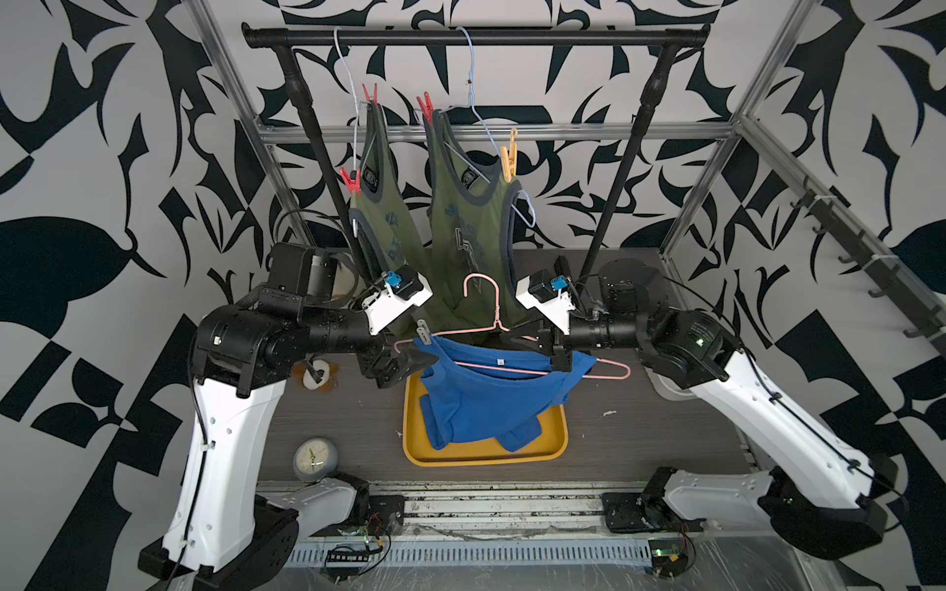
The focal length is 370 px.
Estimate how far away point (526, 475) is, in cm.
80.7
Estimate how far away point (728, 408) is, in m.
0.426
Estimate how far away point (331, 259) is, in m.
0.424
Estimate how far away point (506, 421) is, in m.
0.851
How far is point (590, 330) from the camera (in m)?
0.494
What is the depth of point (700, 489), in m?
0.582
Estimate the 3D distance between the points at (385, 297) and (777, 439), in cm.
46.5
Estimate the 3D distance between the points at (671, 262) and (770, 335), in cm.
46.5
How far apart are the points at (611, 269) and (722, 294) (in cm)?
74.8
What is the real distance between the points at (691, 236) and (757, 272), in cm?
29.6
